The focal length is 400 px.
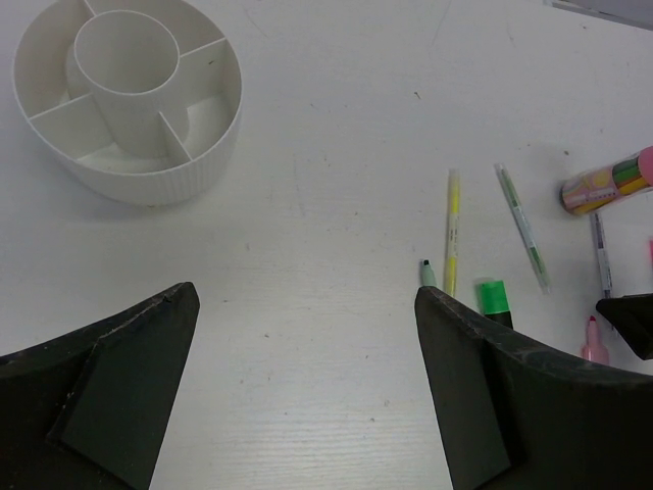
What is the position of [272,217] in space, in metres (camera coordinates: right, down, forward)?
(-0.043, -0.029, 0.377)

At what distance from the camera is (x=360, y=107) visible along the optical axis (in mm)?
427

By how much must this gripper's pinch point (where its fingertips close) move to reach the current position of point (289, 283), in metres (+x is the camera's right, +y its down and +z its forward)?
(-0.022, 0.015, 0.219)

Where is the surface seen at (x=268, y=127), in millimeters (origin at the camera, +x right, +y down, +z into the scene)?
(-49, -120, 396)

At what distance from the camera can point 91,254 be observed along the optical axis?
0.331 m

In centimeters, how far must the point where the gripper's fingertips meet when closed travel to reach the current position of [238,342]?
21.7

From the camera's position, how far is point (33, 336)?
1.014 ft

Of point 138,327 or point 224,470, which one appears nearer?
point 138,327

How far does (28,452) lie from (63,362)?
16 millimetres

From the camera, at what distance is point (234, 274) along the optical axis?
0.357 metres

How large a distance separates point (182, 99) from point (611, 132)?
0.534 m

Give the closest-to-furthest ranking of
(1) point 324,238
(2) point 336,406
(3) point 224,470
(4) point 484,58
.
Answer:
(3) point 224,470 → (2) point 336,406 → (1) point 324,238 → (4) point 484,58

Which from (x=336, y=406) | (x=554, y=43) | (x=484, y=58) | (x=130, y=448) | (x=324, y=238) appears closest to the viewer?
(x=130, y=448)

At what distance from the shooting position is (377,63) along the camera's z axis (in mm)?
445

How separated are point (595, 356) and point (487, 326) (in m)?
0.424

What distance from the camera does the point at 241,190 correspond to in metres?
0.375

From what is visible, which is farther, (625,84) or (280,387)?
(625,84)

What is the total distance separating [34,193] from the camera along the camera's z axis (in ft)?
1.083

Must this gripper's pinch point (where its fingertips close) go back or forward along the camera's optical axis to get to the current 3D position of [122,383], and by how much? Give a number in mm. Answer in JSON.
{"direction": "back", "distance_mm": 52}

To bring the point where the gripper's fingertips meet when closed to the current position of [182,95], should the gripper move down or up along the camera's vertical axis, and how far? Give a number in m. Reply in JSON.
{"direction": "up", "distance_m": 0.126}

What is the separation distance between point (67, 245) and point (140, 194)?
0.285 feet

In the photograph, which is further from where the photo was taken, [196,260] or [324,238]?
[324,238]

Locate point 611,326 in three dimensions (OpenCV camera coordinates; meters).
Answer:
(0.333, 0.088, 0.450)

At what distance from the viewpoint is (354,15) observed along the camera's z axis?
1.481ft

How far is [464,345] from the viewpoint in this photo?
9.9 centimetres

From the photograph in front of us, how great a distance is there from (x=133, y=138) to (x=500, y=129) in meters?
0.397

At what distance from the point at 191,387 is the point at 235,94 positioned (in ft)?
0.784
